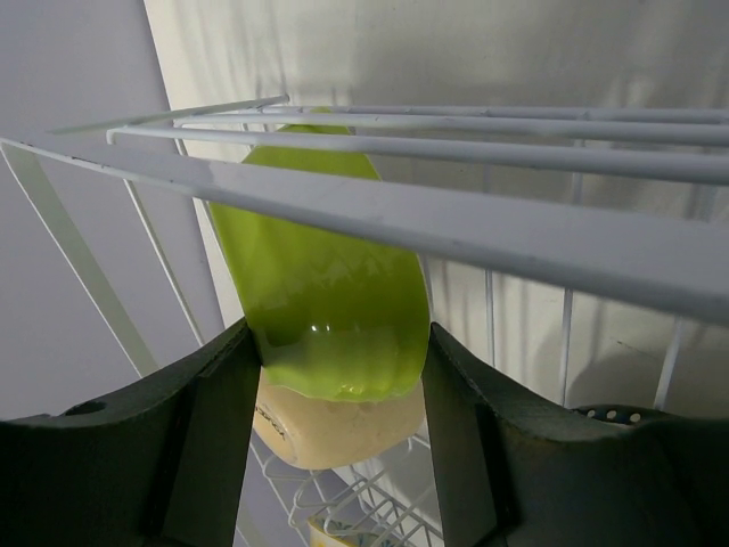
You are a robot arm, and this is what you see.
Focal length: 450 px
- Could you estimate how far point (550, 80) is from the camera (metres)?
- 0.135 m.
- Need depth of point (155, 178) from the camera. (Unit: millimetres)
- 79 mm.
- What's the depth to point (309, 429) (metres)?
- 0.196 m.
